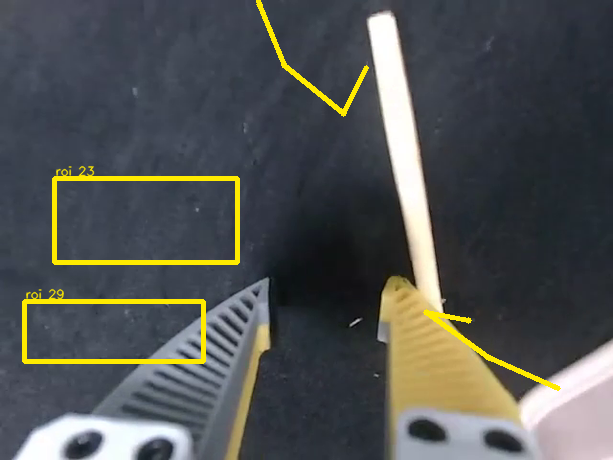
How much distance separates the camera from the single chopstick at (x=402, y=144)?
9.7 cm

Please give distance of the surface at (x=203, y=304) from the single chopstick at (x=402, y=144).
6.8 cm

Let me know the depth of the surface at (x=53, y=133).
9.8 cm

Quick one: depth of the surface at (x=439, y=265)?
11.3 cm

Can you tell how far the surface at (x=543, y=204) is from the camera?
10.2 cm

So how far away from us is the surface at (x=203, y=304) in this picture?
12.2 cm

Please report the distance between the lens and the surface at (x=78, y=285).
12.0 cm

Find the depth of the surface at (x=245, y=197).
10.4 cm

